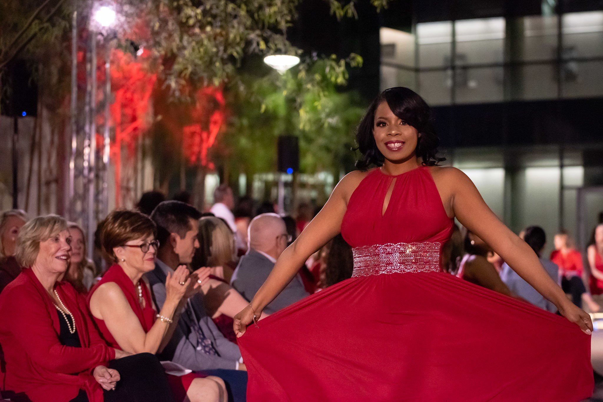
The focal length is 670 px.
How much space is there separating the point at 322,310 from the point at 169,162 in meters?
11.8

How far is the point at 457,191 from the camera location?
8.77 feet

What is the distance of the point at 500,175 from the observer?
14844 mm

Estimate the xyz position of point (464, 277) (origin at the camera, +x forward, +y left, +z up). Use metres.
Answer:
(4.89, -1.19, -0.56)

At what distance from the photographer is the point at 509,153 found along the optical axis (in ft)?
48.3

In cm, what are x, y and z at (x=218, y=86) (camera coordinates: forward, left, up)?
(1415, 174, 243)

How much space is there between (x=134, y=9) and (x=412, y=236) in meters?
6.96

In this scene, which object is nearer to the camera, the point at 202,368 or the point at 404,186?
the point at 404,186

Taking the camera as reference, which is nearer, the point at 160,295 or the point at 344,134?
the point at 160,295

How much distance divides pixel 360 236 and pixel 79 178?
6546 mm

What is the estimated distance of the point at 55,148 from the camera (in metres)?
9.00

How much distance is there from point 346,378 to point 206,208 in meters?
11.9

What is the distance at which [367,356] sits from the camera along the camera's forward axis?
2.47 meters

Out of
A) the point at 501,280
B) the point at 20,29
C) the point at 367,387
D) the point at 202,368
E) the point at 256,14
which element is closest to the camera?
the point at 367,387

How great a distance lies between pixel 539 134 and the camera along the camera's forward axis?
47.4ft

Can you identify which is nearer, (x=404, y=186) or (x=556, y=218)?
(x=404, y=186)

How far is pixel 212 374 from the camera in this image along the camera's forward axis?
3785 mm

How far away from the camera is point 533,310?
2.50 metres

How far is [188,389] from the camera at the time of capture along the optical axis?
3365mm

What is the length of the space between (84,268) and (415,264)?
3421 millimetres

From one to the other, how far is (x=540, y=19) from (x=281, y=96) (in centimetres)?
596

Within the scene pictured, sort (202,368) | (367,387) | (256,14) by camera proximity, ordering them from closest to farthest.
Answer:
(367,387)
(202,368)
(256,14)

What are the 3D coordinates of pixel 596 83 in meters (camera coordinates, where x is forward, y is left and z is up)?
(14.30, -6.31, 2.50)
